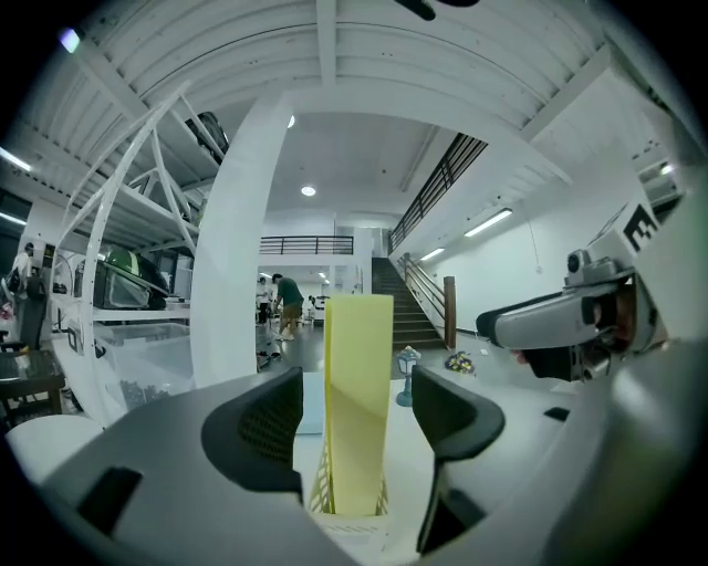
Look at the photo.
Estimate depth: point (388, 435). Report lengths in feet. Don't use digits. One foot.
depth from camera for point (495, 280)
Report lengths in feet. Don't use digits. Nine feet.
What distance separates point (221, 258) from the camera? Report lengths in feet. Don't use digits. Two feet.
Range to point (377, 224)? Report lengths in feet. Don't use digits. Twenty-four feet.
What depth does the camera see point (460, 163) at? Report lengths in feet. Don't use digits. Seven feet.
Give me the range from the camera to point (241, 334). Report lengths in feet. Don't use digits. Two feet.
Point (460, 163) to point (241, 334), how far? Report lengths in feet. Don't use digits. Twelve feet.
If I'm looking through this camera, how far away is point (340, 230)? Report lengths in feet. Don't use digits. Twenty-three feet.
